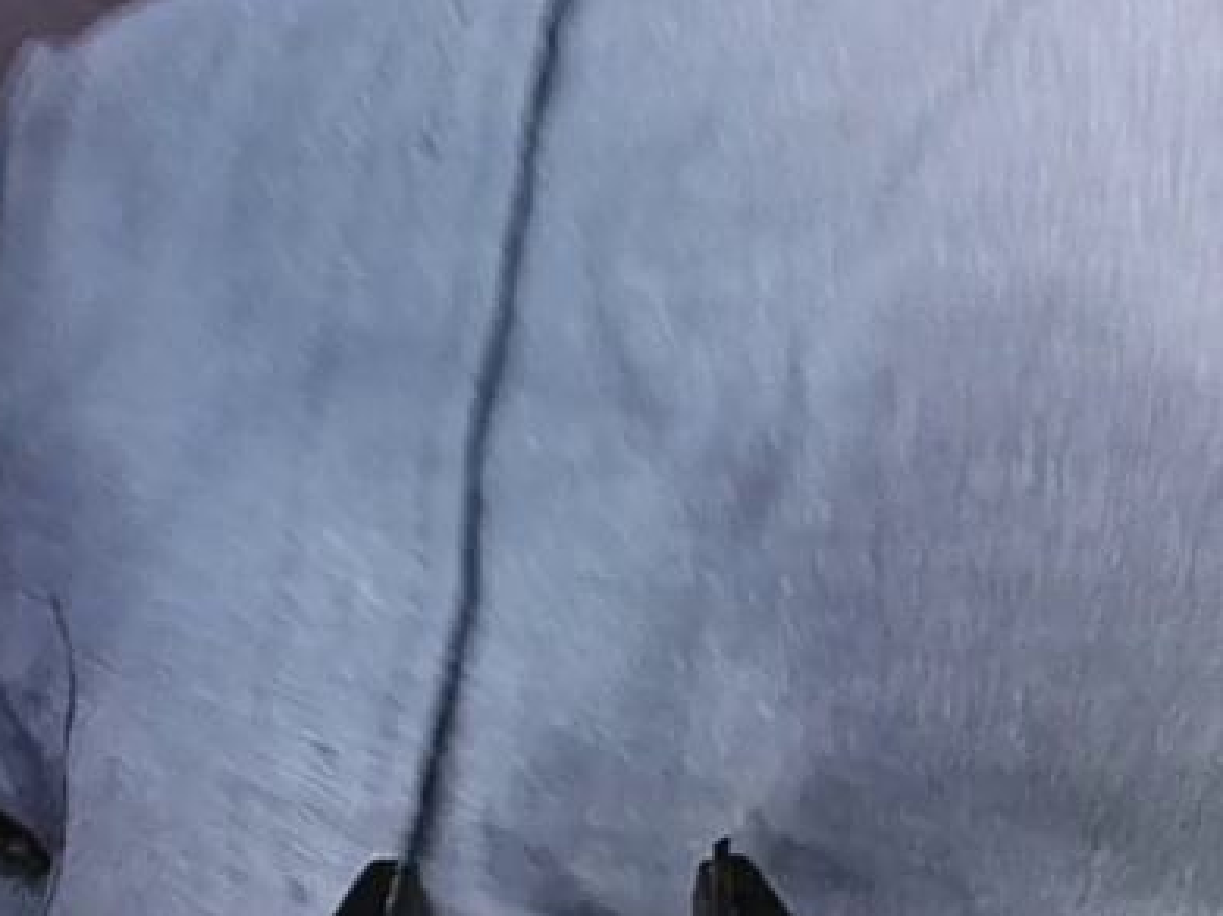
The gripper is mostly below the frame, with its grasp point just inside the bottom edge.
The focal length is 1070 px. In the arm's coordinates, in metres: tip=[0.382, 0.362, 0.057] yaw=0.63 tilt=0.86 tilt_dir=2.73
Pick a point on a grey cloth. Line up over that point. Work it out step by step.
Grey cloth: at (889, 302)
Spot straight below the gripper: (654, 872)
Offset right in the picture ~ 0.030 m
Offset up in the picture ~ 0.062 m
Picture right, in the arm's axes = (cos(yaw), sin(yaw)) = (cos(0.63), sin(0.63)) = (0.808, 0.589)
Picture up, in the arm's axes = (-sin(yaw), cos(yaw)) = (-0.589, 0.808)
Move = offset right * picture right + offset up * picture up = 0.030 * (0.808, 0.589) + 0.062 * (-0.589, 0.808) = (-0.012, 0.068) m
New position = tip + move = (0.382, 0.362) + (-0.012, 0.068) = (0.370, 0.430) m
Distance to move = sqrt((-0.012)**2 + 0.068**2) = 0.069 m
Lined up already (within 0.02 m)? 0.069 >= 0.02, so no
